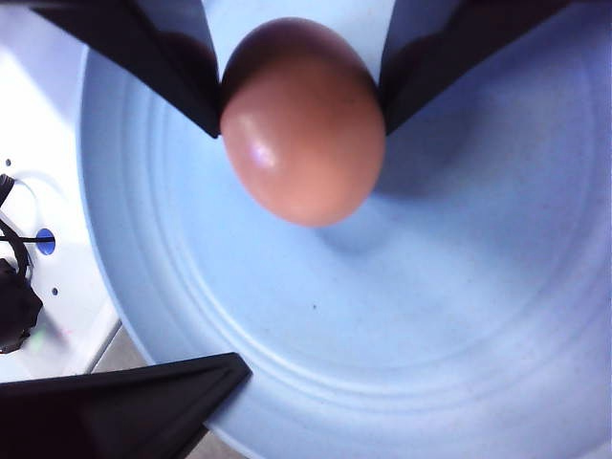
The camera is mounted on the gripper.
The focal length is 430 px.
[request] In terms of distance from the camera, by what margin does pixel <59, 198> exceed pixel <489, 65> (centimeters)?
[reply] 14 cm more distance.
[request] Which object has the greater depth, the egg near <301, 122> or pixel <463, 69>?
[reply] The egg near <301, 122>, it's more distant.
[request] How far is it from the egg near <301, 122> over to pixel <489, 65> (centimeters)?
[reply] roughly 9 cm
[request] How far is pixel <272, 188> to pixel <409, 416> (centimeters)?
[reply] About 9 cm.
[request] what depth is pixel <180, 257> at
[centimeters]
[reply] Its depth is about 18 cm.
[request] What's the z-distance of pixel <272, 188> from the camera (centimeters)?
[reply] It's about 15 cm away.
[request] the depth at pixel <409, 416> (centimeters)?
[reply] Approximately 14 cm.
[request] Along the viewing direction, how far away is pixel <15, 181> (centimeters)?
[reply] Close to 33 cm.
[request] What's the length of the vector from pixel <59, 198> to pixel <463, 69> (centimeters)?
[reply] Looks like 30 cm.
